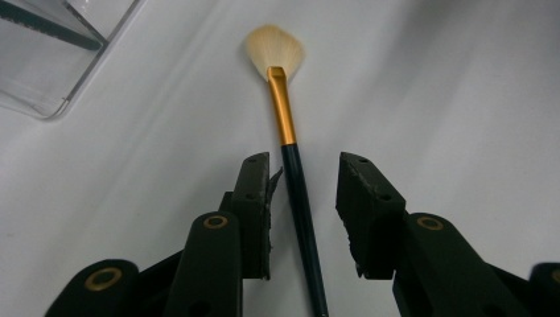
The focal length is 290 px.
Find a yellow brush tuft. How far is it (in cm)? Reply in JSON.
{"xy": [275, 49], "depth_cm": 12.9}
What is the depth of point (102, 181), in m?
0.12
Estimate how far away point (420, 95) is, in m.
0.14
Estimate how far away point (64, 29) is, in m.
0.11
